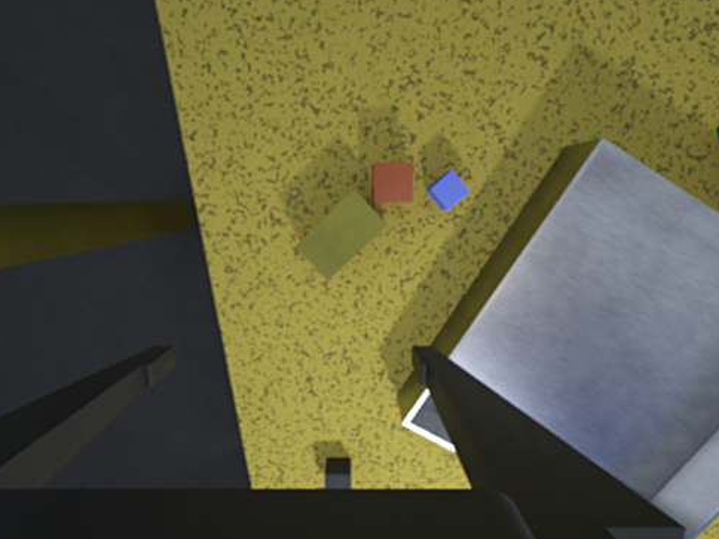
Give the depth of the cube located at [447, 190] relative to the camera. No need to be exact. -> 30 cm
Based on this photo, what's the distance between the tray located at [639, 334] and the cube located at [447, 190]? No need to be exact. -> 23 cm
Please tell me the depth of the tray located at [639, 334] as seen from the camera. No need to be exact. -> 35 cm
